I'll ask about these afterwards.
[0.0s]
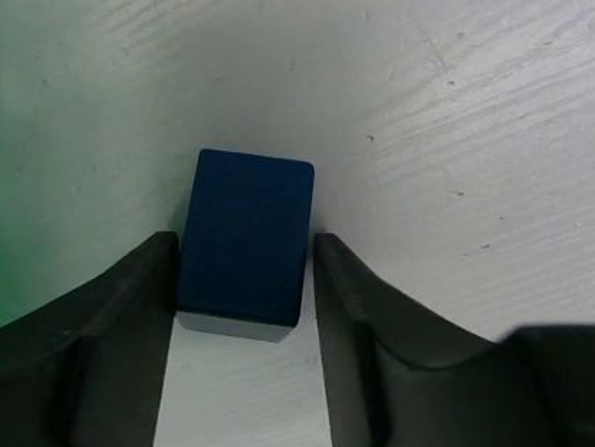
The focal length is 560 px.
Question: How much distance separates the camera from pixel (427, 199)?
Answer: 146 mm.

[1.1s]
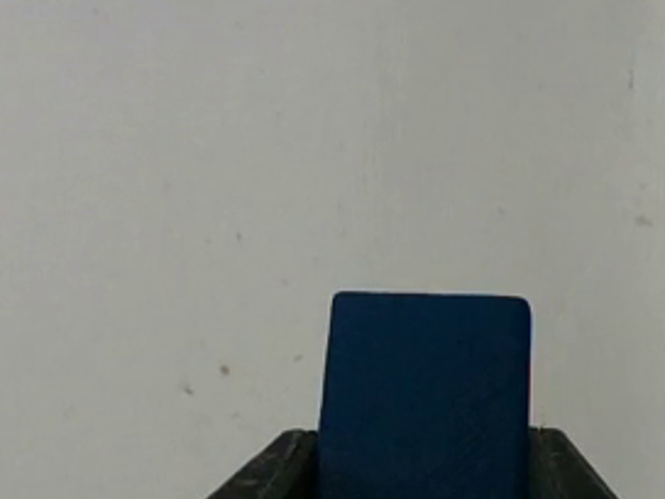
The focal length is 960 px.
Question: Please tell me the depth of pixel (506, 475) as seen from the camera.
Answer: 132 mm.

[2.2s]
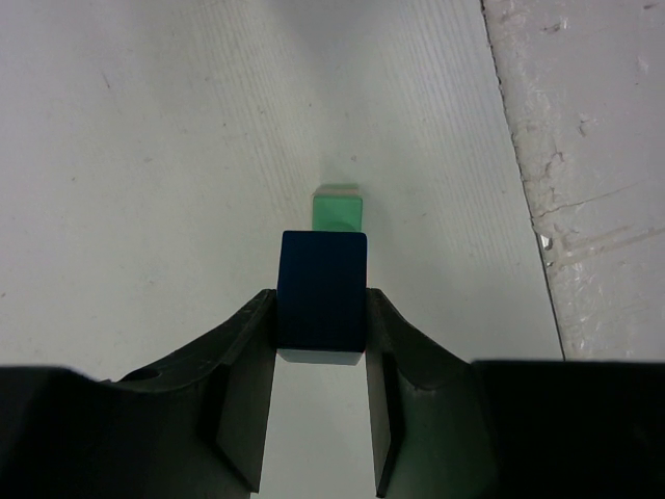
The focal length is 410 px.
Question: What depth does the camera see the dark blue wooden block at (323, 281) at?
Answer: 140 mm.

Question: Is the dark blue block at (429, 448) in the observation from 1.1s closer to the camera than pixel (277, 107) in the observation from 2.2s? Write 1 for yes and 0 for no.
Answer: 1

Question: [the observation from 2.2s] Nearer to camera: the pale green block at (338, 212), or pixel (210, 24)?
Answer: The pale green block at (338, 212).

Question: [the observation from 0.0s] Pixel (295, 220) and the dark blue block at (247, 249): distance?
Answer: 13 mm.

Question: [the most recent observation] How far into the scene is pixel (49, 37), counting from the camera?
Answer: 290 mm.

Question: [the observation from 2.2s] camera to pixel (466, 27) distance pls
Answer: 277 mm.

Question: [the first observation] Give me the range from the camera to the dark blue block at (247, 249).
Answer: 135 mm.

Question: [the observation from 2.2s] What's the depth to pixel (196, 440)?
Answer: 68 mm.

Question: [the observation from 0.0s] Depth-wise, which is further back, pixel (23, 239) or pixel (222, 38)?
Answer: Pixel (23, 239).

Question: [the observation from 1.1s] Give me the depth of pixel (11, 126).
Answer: 597 mm.

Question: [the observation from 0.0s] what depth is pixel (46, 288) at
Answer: 158 mm.

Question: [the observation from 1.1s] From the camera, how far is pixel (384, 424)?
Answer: 138 mm.

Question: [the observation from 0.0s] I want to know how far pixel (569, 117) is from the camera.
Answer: 136 mm.

